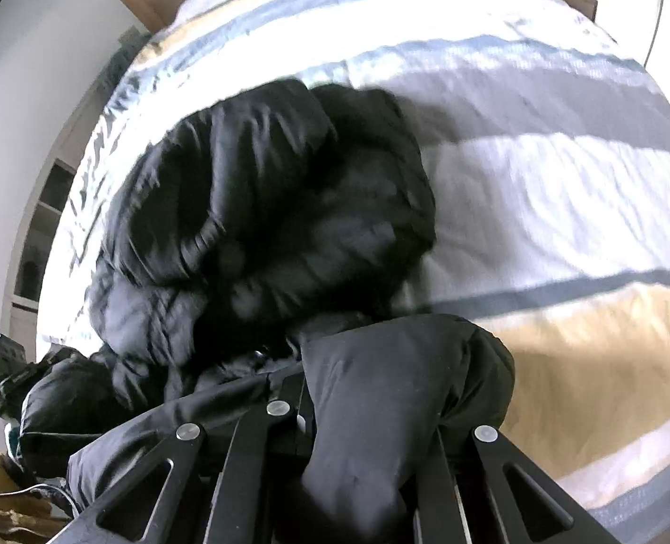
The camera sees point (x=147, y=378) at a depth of 0.25 m.
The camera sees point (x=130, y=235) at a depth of 0.20 m.
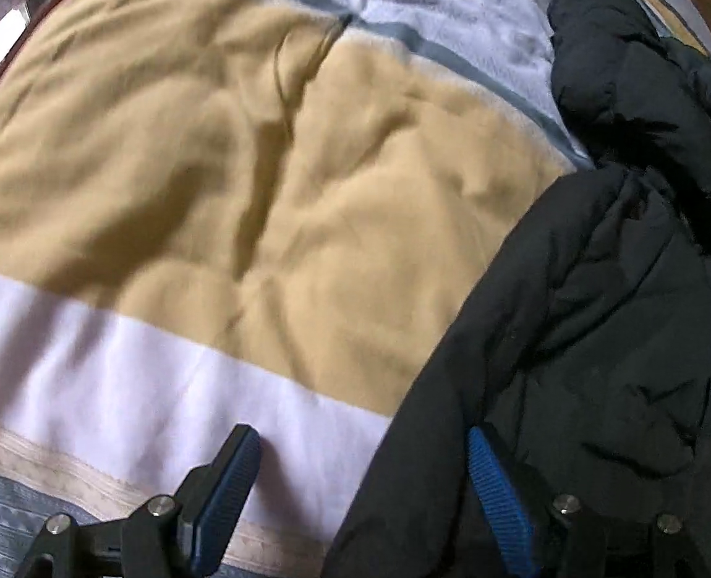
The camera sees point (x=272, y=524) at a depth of 0.11 m.
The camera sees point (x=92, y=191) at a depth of 0.12 m.
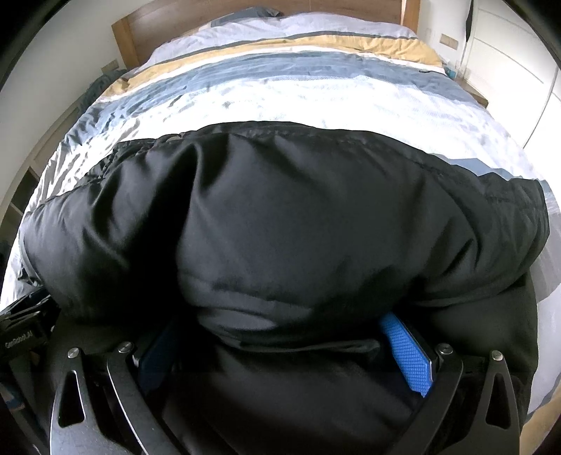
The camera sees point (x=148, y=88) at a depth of 0.55 m.
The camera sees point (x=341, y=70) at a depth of 0.43 m.
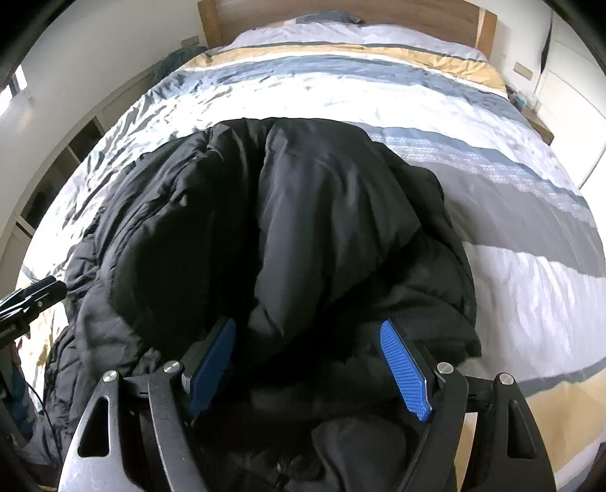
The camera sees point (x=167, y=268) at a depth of 0.10 m.
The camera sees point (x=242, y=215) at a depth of 0.14 m.
